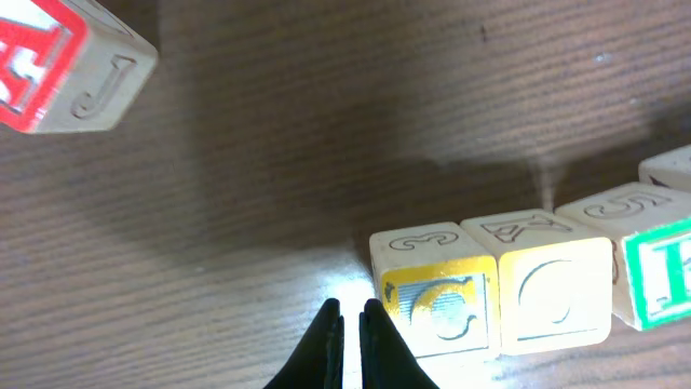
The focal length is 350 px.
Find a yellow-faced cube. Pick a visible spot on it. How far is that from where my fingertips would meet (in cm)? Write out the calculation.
Where the fingertips would meet: at (344, 319), depth ≈ 9.5 cm
Yellow-faced cube: at (435, 269), depth ≈ 8.7 cm
Ahead = object depth − fingertip depth = 8.7 − 9.5 = -0.8 cm
Right of the fingertips ≈ 2.3 cm
Down from the fingertips ≈ -1.5 cm
Total distance = √(ahead² + right² + down²) = √((-0.8)² + 2.3² + (-1.5)²) = 2.9 cm
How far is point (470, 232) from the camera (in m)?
0.107
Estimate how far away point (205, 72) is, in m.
0.105
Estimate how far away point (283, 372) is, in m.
0.061
